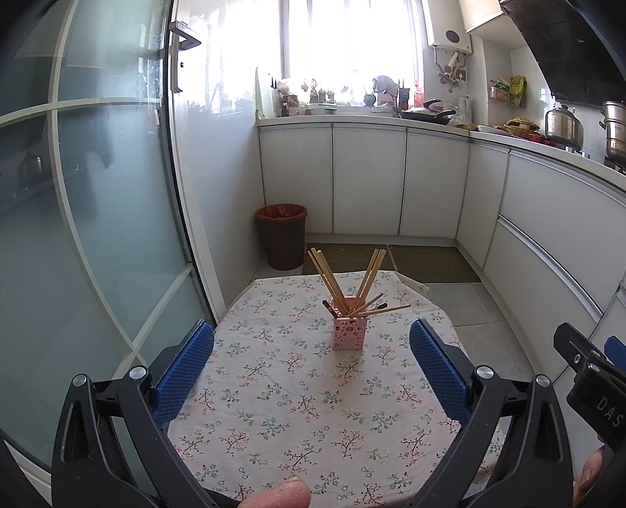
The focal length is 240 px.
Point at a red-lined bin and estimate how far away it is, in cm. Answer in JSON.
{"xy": [282, 240], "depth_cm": 119.9}
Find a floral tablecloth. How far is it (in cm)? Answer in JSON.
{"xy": [297, 406], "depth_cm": 39.5}
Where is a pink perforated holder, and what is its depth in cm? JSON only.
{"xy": [348, 332], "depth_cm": 49.3}
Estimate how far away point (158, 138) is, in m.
0.353
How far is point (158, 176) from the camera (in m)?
0.378
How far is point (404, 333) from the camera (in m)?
0.547
